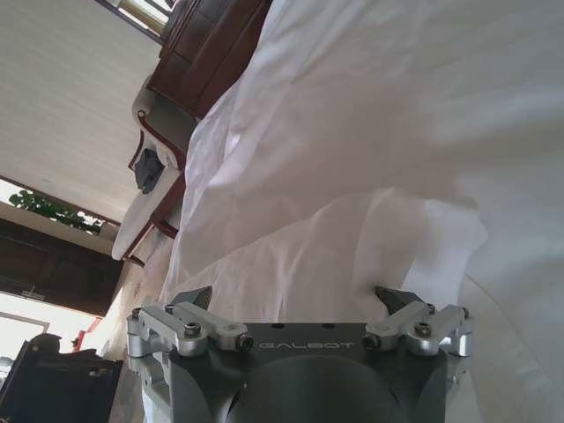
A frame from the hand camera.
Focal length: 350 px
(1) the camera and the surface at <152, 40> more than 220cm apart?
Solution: yes
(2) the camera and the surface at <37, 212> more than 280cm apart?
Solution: yes
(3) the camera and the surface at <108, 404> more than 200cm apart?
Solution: yes
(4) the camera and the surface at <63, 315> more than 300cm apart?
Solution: yes
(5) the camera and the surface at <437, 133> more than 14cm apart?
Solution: yes
